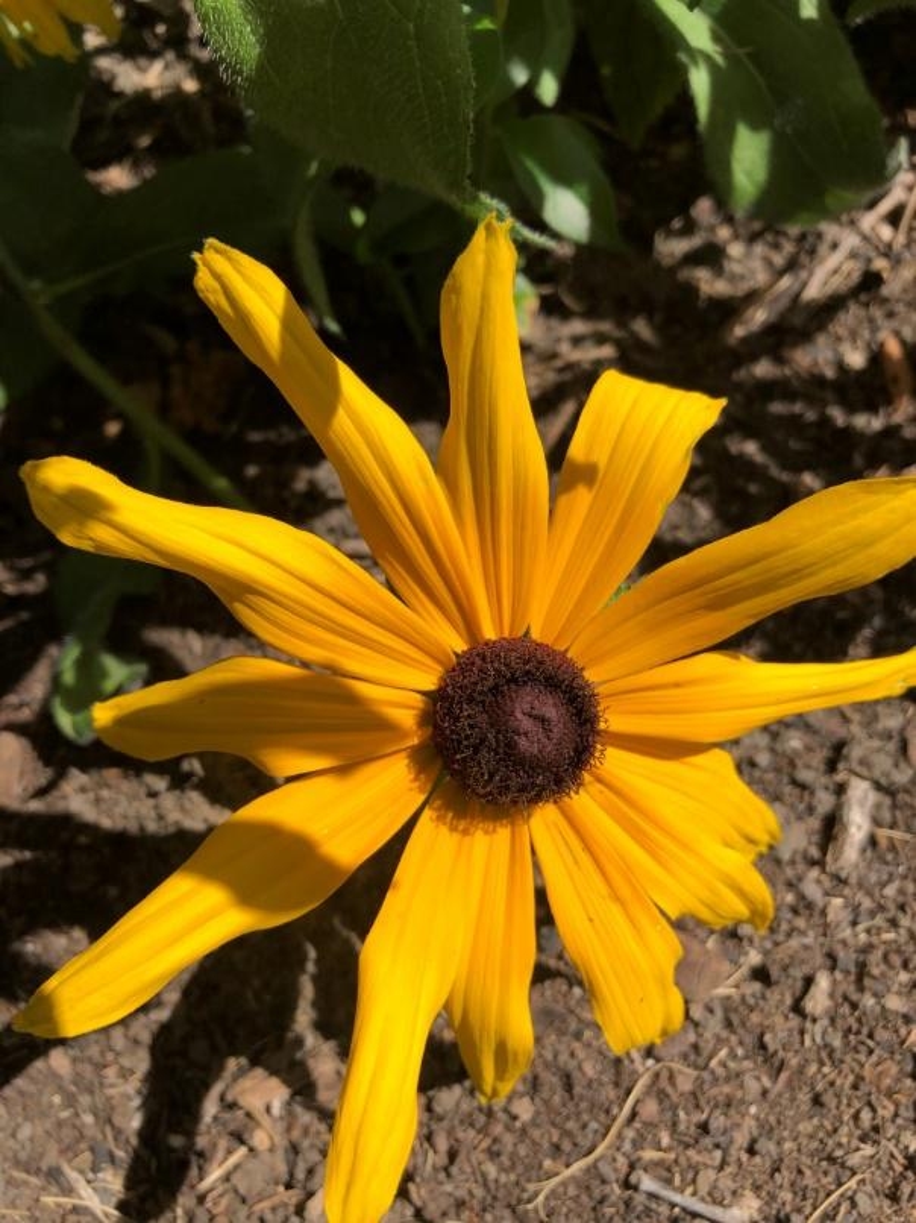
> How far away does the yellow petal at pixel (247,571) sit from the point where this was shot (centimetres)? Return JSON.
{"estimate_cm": 21.9}
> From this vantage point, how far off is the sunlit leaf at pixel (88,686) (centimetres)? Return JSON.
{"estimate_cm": 27.1}
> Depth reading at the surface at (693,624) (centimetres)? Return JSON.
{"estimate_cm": 23.1}
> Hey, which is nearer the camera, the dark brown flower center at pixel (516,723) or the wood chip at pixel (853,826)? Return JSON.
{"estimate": "dark brown flower center"}
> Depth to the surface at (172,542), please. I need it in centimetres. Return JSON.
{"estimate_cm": 21.5}
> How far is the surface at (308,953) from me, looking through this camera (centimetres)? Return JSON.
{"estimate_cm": 27.5}
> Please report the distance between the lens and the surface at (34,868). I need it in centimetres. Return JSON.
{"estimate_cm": 27.6}
